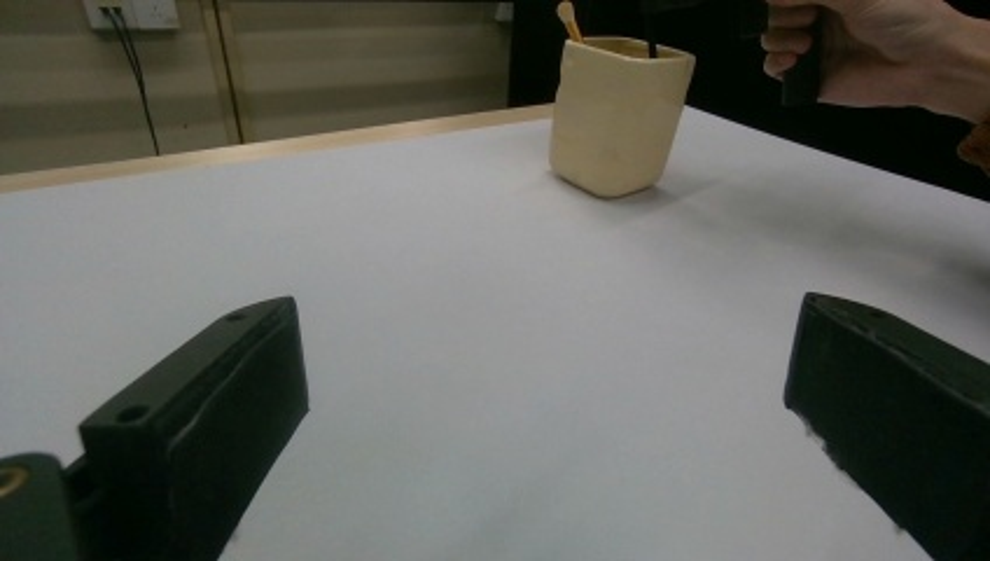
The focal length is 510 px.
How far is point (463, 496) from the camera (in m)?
0.187
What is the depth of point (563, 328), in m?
0.274
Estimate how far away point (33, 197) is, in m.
0.334
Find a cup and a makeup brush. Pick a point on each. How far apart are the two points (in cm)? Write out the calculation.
Cup: pixel (624, 87), depth ~ 36.3 cm
Makeup brush: pixel (573, 31), depth ~ 39.0 cm
Offset across the image ~ 6.3 cm
Depth offset = 39.0 - 36.3 = 2.7 cm
Straight-line distance = sqrt(offset across the image**2 + depth offset**2) = sqrt(6.3**2 + 2.7**2) = 6.9 cm
